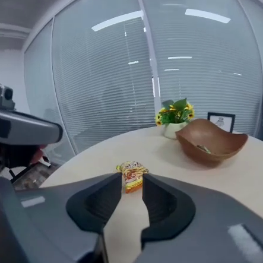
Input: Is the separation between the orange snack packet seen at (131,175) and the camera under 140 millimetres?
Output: No.
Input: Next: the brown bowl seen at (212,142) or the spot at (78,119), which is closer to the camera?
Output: The brown bowl seen at (212,142), it seems.
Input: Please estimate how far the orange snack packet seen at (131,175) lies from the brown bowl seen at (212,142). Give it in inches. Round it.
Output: I get 13 inches.
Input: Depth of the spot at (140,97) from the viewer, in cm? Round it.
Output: 67 centimetres, roughly.
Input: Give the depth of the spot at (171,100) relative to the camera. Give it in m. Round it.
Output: I'd say 0.39 metres.
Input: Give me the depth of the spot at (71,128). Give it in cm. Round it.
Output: Roughly 99 centimetres from the viewpoint.
